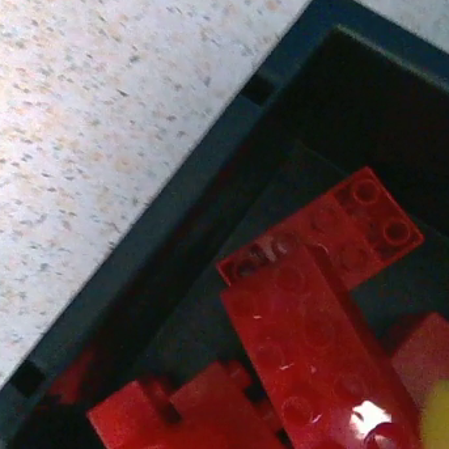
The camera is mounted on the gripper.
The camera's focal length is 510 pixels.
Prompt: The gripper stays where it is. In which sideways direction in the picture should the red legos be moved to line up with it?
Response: Left

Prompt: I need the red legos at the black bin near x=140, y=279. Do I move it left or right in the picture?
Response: Left

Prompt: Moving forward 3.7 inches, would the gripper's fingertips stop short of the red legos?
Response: No

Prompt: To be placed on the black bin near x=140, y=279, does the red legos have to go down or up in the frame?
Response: Up

